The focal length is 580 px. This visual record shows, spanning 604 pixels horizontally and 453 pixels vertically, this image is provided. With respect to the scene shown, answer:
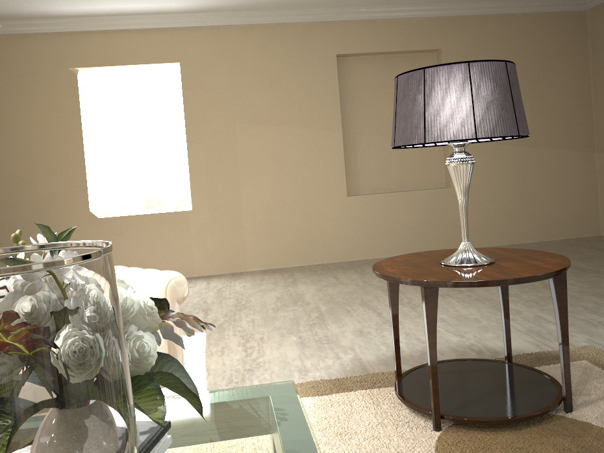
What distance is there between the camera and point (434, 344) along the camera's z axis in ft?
6.11

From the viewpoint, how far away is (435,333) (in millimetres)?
1859

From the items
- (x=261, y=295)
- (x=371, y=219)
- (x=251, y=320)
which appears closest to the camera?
(x=251, y=320)

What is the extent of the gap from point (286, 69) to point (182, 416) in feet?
13.3

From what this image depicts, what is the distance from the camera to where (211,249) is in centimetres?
527

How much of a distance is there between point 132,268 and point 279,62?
3.42 meters

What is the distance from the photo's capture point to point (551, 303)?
11.1ft

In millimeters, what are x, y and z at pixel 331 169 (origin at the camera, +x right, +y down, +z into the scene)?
(277, -539, 5368)

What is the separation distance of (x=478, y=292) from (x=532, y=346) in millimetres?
1145

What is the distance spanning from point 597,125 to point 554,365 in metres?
4.12

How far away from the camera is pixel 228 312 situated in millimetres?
3786

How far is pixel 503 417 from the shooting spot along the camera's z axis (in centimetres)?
185

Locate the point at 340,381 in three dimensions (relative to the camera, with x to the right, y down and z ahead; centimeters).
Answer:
(16, 63, 239)

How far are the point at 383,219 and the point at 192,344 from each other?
2.81 meters

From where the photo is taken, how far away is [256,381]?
8.19 ft

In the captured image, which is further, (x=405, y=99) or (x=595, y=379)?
(x=595, y=379)

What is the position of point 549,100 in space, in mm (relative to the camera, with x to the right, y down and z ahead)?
(2438, -1246, 5632)

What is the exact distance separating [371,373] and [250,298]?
1855 millimetres

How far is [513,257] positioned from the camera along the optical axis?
2.10 metres

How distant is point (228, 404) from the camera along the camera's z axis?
6.54m

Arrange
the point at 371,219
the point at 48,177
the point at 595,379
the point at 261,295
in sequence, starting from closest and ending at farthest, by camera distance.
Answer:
the point at 595,379, the point at 261,295, the point at 48,177, the point at 371,219

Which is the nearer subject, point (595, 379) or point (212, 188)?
point (595, 379)

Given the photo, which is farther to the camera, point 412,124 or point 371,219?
point 371,219
